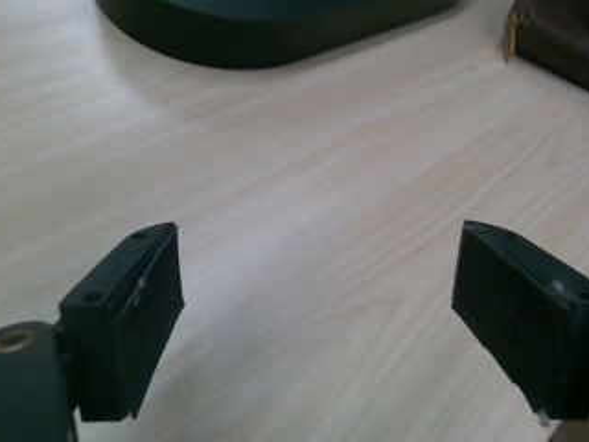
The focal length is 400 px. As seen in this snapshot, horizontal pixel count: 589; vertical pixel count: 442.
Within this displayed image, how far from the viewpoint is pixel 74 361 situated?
6.5cm

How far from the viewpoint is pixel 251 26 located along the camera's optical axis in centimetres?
19.1

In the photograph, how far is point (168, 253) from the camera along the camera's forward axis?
90 mm

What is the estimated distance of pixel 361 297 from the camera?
0.525ft

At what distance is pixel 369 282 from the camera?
164mm

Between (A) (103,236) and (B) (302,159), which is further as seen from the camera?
(B) (302,159)

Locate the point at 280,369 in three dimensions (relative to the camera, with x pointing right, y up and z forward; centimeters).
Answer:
(-0.5, -5.2, 13.9)

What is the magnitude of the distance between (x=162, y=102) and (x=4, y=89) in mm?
67

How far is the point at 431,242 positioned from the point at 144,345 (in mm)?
141

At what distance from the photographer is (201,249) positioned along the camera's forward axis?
0.154 m

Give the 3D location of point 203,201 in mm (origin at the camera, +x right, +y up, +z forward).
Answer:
(-38, 8, 165)

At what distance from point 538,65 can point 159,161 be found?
27.3cm

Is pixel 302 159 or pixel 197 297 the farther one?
pixel 302 159

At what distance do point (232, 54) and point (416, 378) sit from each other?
6.72 inches

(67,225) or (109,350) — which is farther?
(67,225)

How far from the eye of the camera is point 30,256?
0.449ft

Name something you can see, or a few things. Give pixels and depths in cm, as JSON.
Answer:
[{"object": "tray", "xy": [258, 32], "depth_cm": 19.5}, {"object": "pouch", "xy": [588, 46], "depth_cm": 26.6}]

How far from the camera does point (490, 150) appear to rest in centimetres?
22.6
